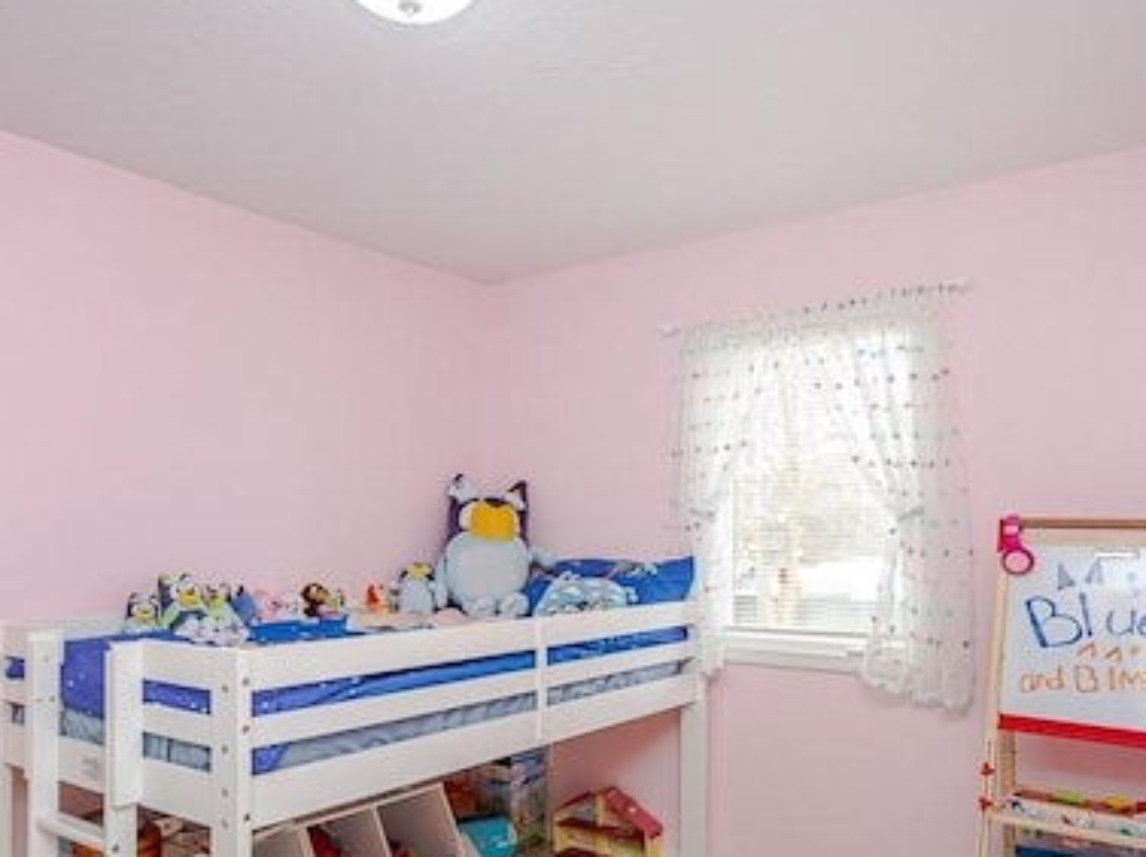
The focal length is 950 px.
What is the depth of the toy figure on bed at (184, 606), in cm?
282.2
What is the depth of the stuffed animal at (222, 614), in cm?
281.2
